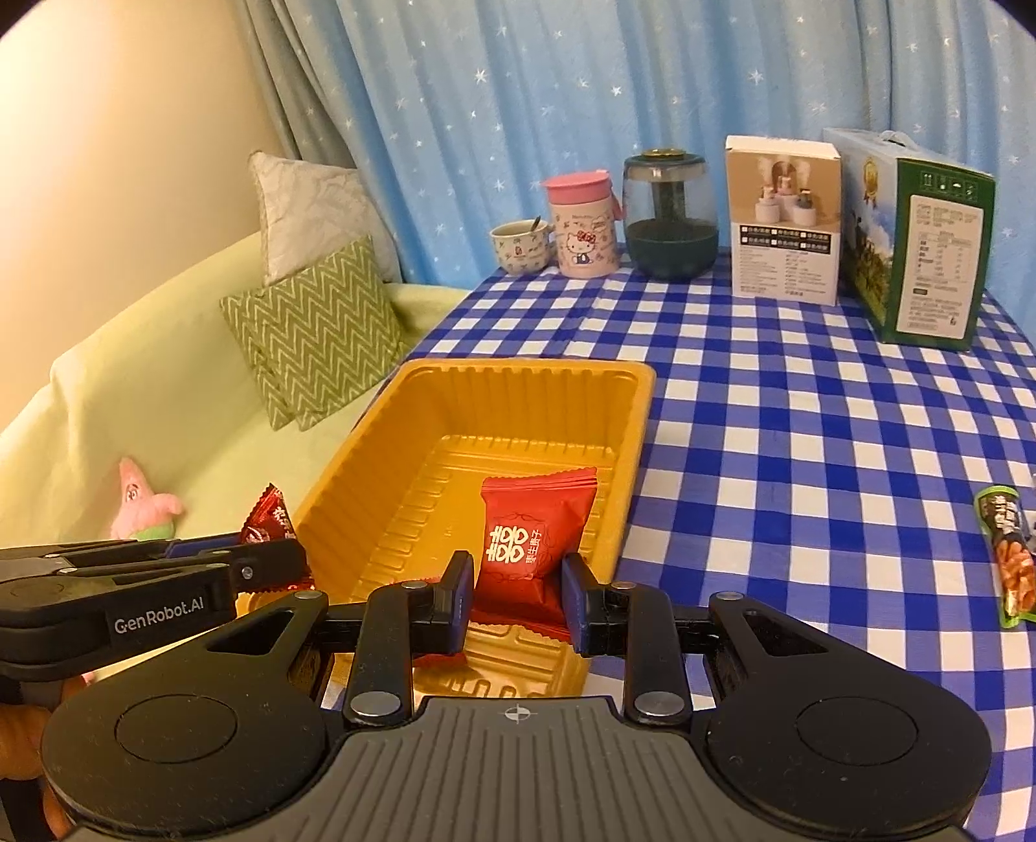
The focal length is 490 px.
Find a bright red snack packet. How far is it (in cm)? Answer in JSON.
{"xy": [535, 528], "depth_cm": 15.1}
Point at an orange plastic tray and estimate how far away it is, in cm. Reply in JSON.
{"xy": [641, 415], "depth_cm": 31.1}
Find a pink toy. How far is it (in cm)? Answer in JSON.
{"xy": [140, 499], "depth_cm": 94.1}
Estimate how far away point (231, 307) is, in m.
1.06
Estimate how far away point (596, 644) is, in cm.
9.2
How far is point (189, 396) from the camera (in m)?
1.06
